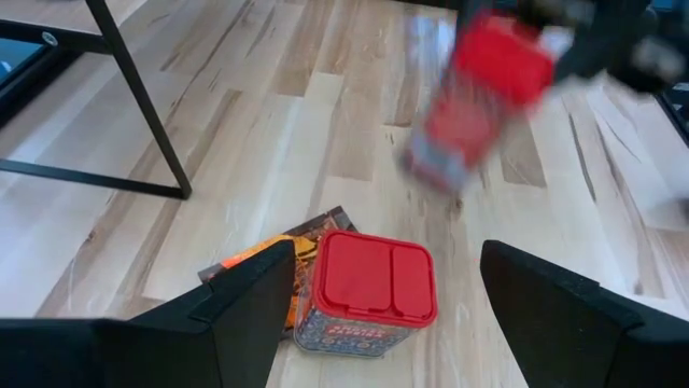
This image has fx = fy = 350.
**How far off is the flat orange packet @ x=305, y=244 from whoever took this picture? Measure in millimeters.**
276 mm.

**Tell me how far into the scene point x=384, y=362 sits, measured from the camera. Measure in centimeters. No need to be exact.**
24 cm.

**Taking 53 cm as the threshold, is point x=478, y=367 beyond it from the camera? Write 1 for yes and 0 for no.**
0

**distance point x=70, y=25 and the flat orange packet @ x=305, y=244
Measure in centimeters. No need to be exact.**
20 cm.

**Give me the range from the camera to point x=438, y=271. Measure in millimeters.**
283 mm.

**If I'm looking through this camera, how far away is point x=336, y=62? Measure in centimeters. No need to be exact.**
45 cm.

